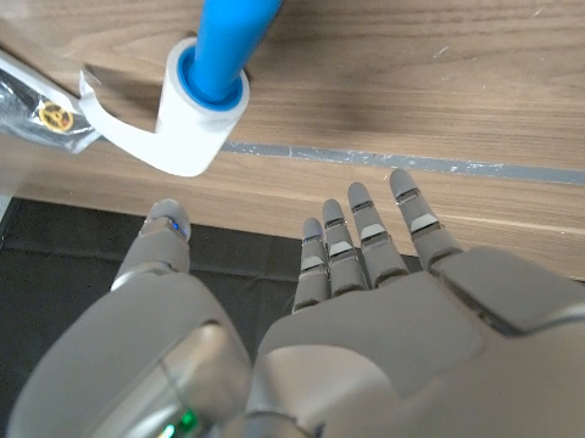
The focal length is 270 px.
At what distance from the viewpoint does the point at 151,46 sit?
0.197m

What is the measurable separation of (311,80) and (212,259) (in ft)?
1.372

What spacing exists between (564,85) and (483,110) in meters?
0.041

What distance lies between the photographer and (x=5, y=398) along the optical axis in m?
0.547

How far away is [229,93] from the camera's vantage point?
17.9 cm

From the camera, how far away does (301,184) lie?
0.325 m

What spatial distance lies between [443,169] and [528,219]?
0.136m

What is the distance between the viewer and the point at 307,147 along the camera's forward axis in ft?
0.845

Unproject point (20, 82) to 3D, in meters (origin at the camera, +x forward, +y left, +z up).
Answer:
(0.231, 0.215, 0.100)

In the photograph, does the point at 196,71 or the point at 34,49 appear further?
the point at 34,49

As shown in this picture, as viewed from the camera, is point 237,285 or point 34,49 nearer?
point 34,49

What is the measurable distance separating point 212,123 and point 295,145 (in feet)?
0.321

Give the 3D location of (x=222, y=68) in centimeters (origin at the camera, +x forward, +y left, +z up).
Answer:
(14.8, 3.7, 7.3)

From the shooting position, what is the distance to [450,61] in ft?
0.509

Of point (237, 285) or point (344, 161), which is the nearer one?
point (344, 161)

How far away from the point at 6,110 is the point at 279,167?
231 millimetres

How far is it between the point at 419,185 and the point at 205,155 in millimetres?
206

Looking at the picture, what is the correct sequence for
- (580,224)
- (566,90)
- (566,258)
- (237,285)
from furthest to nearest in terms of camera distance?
(237,285) > (566,258) > (580,224) > (566,90)

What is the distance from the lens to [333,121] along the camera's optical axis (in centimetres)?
22.0

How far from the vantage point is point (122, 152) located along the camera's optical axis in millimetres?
350

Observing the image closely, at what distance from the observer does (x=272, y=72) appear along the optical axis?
7.54 inches

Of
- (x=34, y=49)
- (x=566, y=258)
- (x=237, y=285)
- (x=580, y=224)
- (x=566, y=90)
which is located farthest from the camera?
(x=237, y=285)

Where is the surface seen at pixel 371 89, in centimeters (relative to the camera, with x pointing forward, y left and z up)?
(18.5, -5.4, 8.2)
